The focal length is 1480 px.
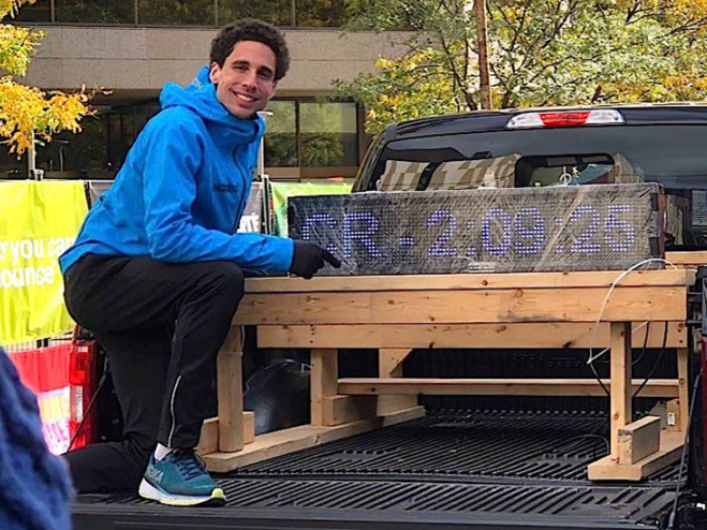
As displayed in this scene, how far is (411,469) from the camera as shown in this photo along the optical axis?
434 centimetres

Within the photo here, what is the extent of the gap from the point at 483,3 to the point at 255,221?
4.93m

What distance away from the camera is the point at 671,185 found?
5338mm

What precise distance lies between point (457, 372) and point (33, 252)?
19.2 feet

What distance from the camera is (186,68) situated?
36781mm

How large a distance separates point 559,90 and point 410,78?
8.67 feet

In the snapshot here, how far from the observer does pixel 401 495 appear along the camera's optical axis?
3.98 m

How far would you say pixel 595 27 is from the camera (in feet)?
71.4

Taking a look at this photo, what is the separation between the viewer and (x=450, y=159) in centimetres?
562

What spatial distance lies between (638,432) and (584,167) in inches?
66.5

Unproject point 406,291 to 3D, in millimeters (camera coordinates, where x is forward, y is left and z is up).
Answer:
(4208, -149, -75)

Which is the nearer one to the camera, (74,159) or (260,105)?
(260,105)

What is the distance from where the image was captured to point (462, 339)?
448 centimetres

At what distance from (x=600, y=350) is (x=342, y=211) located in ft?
3.58

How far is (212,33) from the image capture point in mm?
36285

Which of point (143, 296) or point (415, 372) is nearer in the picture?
point (143, 296)

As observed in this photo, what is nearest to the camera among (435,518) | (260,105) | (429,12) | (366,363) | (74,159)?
(435,518)

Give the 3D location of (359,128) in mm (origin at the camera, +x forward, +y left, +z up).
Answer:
(37772, -165, 3482)

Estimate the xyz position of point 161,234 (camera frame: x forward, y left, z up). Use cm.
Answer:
(399, 51, 8)

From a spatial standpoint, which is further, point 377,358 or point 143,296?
point 377,358

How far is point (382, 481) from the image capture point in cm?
418

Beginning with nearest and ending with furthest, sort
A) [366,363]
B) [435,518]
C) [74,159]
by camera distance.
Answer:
[435,518] → [366,363] → [74,159]

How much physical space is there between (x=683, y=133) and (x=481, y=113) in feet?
2.47
